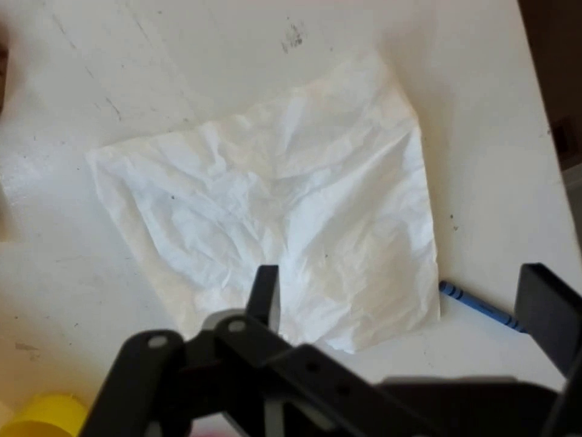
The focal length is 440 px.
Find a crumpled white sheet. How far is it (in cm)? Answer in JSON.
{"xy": [290, 212], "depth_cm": 27.3}
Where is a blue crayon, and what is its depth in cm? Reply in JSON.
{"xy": [482, 306], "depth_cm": 30.9}
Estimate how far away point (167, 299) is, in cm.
30.3
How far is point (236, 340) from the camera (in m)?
0.11
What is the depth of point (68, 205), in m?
0.28
